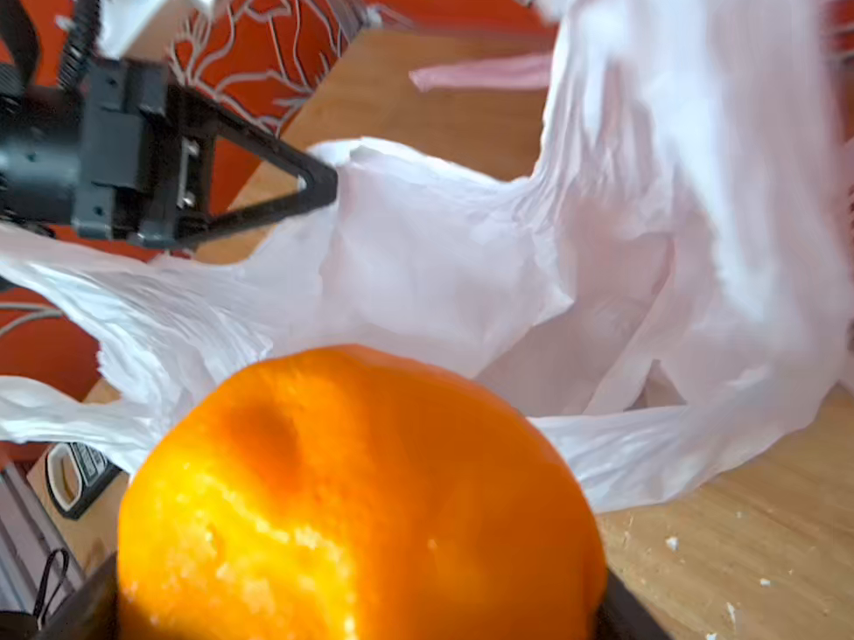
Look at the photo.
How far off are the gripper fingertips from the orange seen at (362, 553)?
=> 3.4 cm.
